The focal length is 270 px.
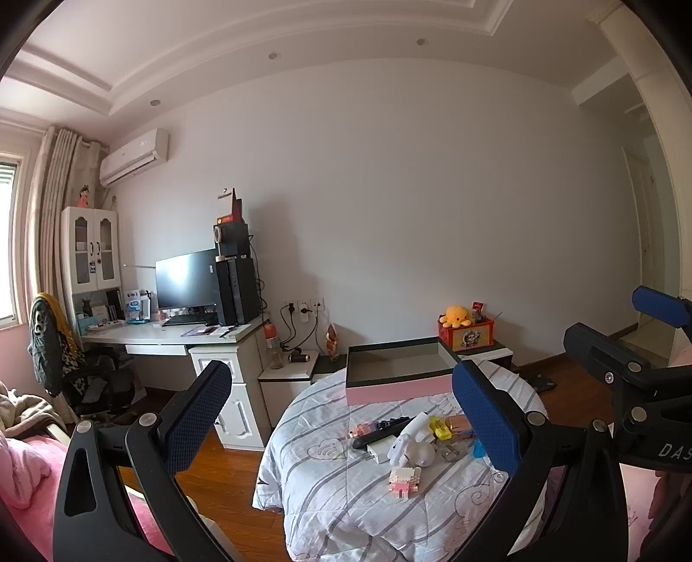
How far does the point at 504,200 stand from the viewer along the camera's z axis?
157.6 cm

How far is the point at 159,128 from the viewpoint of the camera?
153.2cm

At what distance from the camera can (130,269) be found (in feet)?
5.896

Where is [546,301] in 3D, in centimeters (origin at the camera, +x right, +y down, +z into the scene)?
(159.6, 13.0, 160.0)

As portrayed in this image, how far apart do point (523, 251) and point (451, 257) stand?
23.83 inches

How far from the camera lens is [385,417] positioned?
1.591 feet

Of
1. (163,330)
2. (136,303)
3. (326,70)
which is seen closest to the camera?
(163,330)

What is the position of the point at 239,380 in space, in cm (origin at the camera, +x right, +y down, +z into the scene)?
(-49.8, 48.1, 121.1)

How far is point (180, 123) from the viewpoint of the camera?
166.6 cm

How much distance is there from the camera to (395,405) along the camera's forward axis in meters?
0.525

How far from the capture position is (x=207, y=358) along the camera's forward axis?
1.201 meters

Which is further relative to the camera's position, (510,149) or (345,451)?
(510,149)

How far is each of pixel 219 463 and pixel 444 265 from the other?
72.38 inches

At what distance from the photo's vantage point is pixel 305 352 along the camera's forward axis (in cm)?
166.5

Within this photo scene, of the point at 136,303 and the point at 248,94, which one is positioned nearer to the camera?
the point at 248,94

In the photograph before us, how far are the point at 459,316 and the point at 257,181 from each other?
1569 millimetres

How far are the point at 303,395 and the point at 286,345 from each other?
114.3 cm

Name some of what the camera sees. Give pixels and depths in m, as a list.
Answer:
- striped white quilt (346,501): 0.279 m
- empty pink box (398,369): 0.695 m
